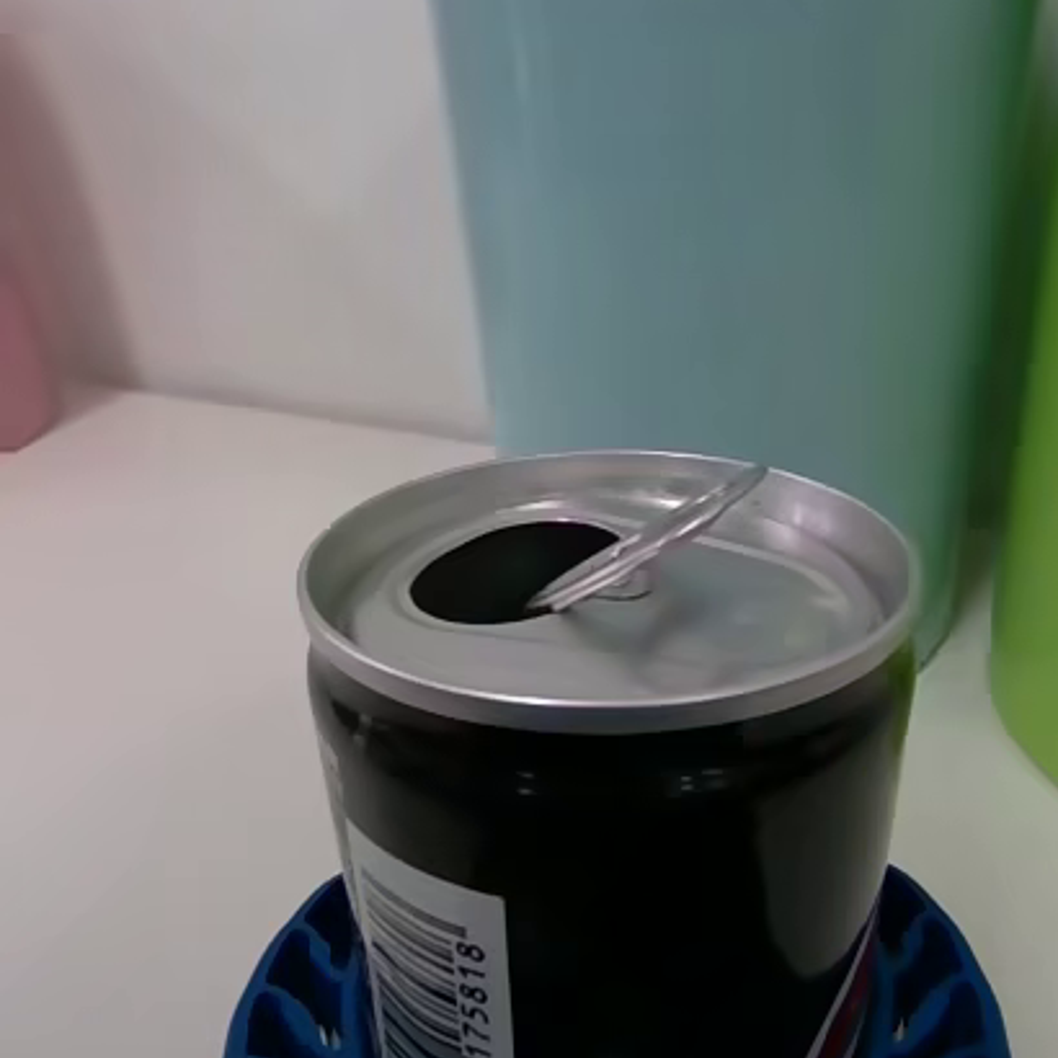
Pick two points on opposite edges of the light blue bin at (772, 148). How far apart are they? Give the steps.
True size ≈ 13.4 cm
Opposite edges: (454, 151), (997, 236)
Apparent size = sqrt((997 - 454)^2 + (236 - 151)^2) = 550 px
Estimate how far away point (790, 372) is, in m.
0.239
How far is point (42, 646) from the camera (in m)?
0.356
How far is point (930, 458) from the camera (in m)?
0.267
